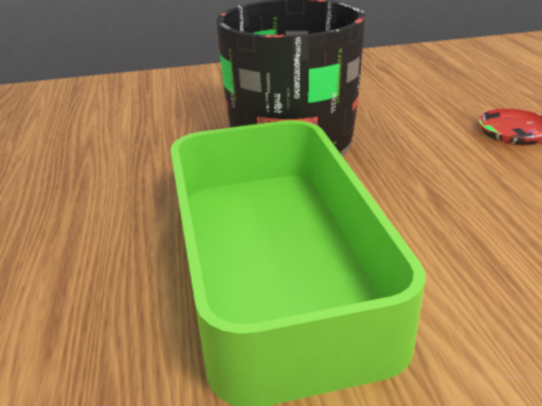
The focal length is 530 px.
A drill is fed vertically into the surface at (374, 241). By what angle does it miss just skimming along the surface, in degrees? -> 0°
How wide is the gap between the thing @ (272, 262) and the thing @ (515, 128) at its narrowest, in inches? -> 6.1 in
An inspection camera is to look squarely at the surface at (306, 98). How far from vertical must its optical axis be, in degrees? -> 88°
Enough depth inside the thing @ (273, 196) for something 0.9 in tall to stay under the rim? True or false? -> true
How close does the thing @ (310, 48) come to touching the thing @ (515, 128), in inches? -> 4.1 in
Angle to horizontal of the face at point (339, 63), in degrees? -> 89°
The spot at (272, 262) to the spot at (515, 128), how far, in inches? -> 10.4 in
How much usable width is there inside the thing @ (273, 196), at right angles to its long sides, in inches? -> 3.6 in
